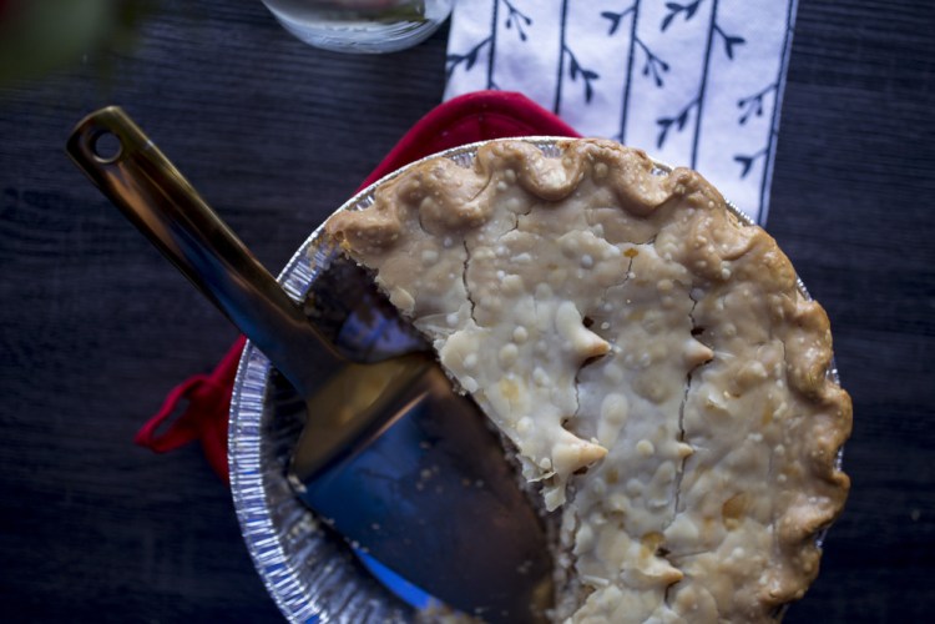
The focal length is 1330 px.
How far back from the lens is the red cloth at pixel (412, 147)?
The red cloth at pixel (412, 147) sits about 55 cm away.
